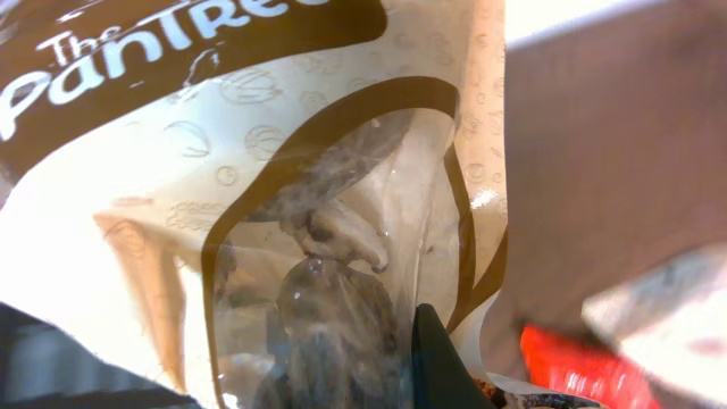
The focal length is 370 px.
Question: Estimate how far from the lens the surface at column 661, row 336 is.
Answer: 28 cm

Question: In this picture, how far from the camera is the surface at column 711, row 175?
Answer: 35 cm

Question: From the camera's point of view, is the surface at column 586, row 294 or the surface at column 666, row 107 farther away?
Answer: the surface at column 666, row 107

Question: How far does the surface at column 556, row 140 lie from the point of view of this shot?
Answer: 39 cm

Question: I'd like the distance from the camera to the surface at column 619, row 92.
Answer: 40 cm

